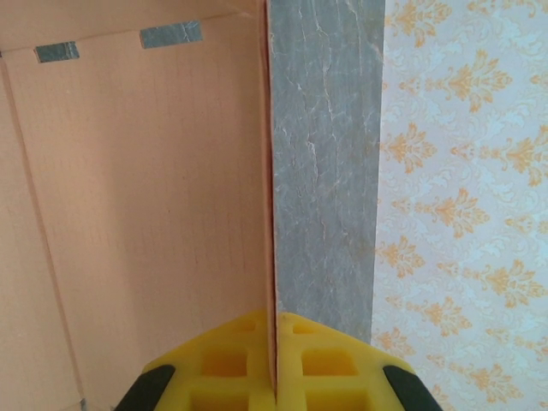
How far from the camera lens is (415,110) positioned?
384 millimetres

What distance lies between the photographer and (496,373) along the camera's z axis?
16.20 inches

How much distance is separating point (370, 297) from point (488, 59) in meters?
0.325

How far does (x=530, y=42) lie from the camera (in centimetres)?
30.9

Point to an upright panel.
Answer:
(146, 215)

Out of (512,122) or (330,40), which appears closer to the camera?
(330,40)

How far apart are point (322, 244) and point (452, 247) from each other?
0.583 feet

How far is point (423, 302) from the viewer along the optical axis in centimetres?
44.4

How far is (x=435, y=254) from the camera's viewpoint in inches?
16.41

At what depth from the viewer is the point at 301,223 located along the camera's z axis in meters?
0.302

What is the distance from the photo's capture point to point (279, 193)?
269 mm

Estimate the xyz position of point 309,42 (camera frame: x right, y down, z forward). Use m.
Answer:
(0.026, -0.129, 0.268)

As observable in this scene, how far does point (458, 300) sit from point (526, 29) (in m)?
0.302

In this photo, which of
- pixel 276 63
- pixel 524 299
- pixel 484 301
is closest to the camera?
pixel 276 63

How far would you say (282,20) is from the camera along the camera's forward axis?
0.782 ft

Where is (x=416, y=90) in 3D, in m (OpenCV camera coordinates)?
(0.158, -0.127, 0.377)

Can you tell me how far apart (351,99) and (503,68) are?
150mm

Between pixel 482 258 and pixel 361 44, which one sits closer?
pixel 361 44
